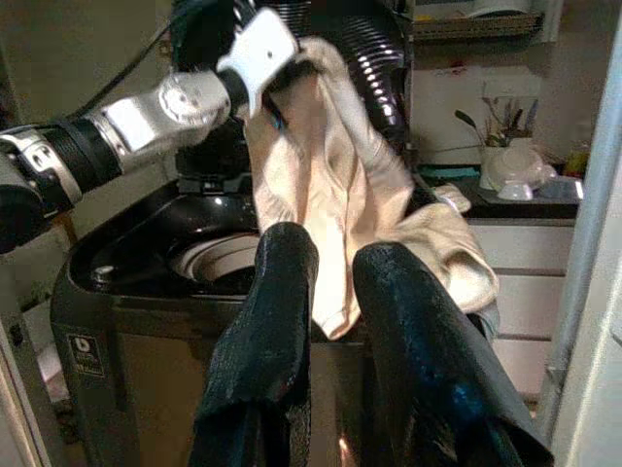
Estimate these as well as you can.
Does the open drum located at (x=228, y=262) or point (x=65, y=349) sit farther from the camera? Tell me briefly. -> the open drum located at (x=228, y=262)
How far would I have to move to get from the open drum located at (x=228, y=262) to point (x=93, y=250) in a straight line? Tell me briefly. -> The distance is about 0.33 metres.
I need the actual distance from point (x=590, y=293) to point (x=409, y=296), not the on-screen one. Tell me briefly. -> About 0.35 metres apart.
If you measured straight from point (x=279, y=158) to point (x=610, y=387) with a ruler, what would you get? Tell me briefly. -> Around 0.39 metres, point to point.
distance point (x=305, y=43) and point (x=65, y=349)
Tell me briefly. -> Best guess: 0.49 metres.
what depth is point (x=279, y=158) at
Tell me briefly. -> It's 0.47 metres away.
